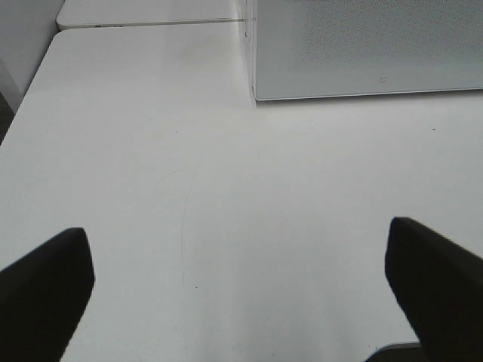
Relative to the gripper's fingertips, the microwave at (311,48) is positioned 10 cm to the right, 4 cm up and 40 cm forward.
